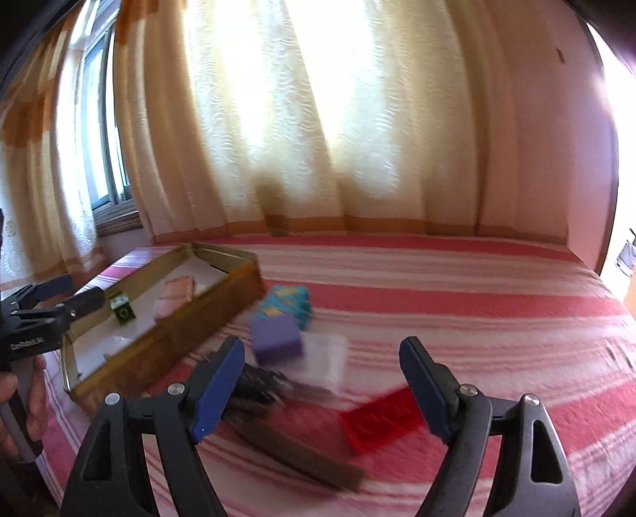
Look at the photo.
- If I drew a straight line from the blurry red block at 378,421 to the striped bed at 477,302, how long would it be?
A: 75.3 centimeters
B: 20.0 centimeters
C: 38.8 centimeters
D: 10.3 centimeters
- B
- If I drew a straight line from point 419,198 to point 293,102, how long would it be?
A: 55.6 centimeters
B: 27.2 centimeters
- B
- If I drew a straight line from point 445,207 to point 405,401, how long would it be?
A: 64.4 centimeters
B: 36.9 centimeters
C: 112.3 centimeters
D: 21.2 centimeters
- B
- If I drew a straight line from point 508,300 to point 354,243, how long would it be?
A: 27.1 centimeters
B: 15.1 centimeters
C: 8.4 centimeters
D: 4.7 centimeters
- A
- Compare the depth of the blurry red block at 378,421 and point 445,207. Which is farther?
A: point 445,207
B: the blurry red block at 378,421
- A
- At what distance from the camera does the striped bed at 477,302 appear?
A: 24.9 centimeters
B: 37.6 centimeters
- A
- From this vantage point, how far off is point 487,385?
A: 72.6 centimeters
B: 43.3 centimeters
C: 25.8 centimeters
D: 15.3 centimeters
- D
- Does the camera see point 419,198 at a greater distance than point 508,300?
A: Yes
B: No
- A
